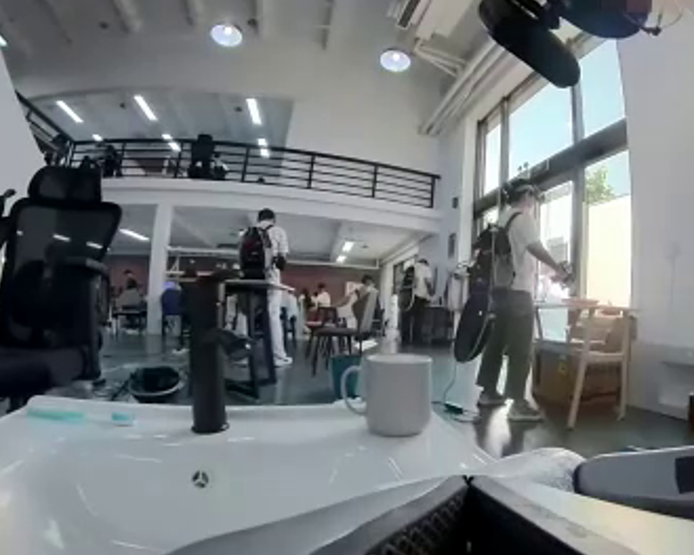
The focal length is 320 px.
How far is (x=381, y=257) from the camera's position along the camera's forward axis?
9300 mm

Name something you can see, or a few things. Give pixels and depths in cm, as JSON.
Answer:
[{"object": "white mug", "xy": [398, 394], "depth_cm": 36.8}, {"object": "dark faucet", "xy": [209, 352], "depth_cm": 40.0}]

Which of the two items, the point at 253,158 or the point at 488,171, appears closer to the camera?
the point at 488,171

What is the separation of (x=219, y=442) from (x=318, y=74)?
7869 millimetres

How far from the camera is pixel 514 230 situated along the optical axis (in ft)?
5.902

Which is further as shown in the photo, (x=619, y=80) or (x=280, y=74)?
(x=280, y=74)

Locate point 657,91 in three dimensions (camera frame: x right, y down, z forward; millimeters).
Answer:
(2580, -1880, 1797)

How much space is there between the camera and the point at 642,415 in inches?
58.34

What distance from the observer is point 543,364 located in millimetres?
2173

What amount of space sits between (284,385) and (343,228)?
559.3 centimetres

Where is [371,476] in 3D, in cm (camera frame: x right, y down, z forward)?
(1.3, 19.3, 27.8)

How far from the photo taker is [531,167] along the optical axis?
4149 millimetres

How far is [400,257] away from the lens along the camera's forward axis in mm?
8728

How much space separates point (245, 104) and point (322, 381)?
7103mm

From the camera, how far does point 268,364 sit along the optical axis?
261.5cm

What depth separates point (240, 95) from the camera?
6.634 metres

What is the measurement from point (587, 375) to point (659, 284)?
101.1 centimetres

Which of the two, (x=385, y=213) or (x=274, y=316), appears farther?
(x=385, y=213)
